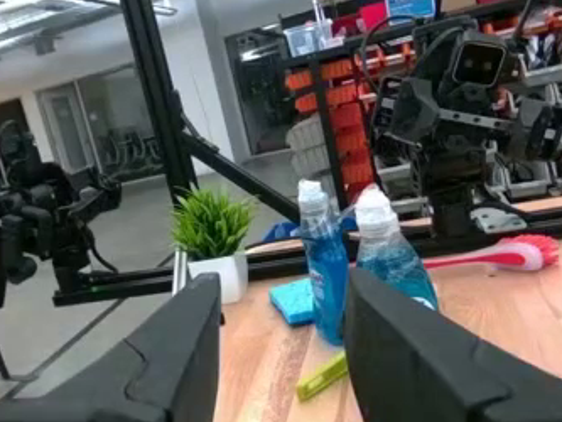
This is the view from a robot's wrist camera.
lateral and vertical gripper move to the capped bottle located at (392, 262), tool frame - right 11.8 centimetres / down 13.6 centimetres
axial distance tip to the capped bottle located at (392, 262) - 27.9 centimetres
